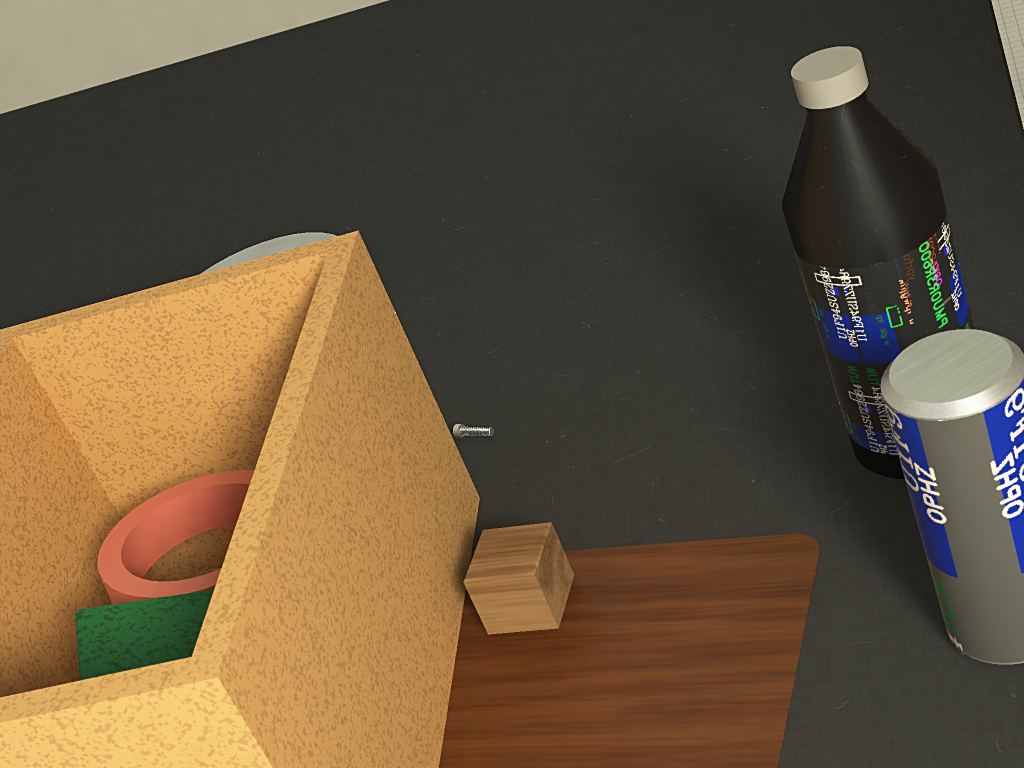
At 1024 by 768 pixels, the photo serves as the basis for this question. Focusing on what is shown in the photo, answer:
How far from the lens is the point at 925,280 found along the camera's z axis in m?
0.721

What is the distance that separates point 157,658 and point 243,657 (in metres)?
0.130

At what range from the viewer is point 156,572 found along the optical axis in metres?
0.915

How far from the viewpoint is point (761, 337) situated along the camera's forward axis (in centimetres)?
91.7

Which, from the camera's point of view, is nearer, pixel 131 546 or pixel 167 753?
pixel 167 753

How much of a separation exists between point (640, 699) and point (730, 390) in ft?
0.725

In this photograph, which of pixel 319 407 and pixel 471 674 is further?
pixel 471 674

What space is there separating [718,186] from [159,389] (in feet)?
1.348

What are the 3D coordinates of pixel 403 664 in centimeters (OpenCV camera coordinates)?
(-4.7, 12.1, 71.7)

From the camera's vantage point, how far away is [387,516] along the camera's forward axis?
0.741 m

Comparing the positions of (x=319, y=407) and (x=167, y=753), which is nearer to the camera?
(x=167, y=753)

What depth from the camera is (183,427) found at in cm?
85.5

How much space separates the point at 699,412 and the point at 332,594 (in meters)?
0.286

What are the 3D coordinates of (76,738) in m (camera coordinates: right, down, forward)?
(-0.150, 0.122, 0.573)

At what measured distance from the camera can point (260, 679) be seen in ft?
1.904

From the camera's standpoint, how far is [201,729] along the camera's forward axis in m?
0.565

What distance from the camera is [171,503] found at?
806 mm
